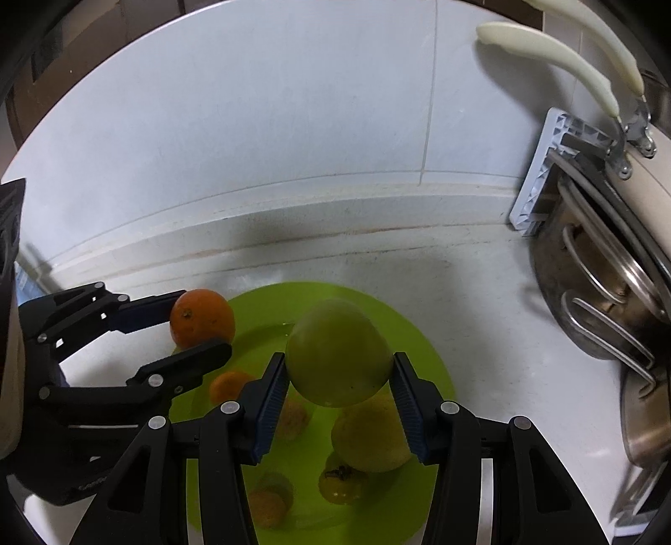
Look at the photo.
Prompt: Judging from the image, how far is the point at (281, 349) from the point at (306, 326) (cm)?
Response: 9.7 cm

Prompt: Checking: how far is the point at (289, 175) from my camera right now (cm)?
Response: 22.3 cm

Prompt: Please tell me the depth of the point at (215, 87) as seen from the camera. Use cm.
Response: 14.1 cm

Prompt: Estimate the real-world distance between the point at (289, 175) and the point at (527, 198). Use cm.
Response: 25.4 cm

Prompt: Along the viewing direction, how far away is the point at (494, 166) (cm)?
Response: 22.6 cm

